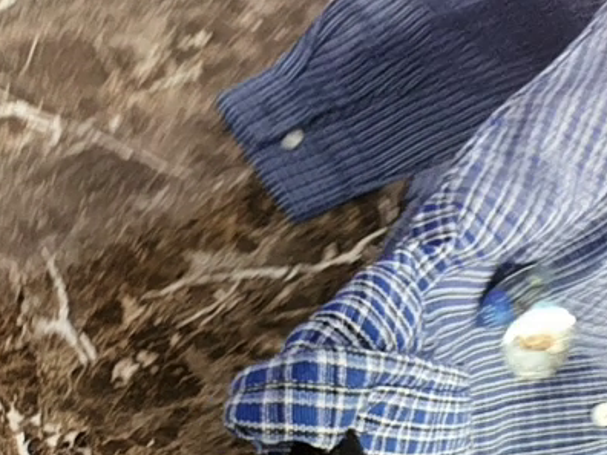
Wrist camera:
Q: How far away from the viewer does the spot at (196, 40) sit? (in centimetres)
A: Approx. 38.6 centimetres.
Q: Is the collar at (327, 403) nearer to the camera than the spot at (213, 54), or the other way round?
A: The collar at (327, 403).
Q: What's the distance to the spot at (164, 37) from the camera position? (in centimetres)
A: Approx. 37.5 centimetres.
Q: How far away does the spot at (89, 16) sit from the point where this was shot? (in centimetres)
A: Approx. 35.4 centimetres.
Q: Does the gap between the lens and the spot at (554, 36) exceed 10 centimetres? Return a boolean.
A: True
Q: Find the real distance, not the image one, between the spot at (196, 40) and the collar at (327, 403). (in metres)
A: Approx. 0.356 metres.
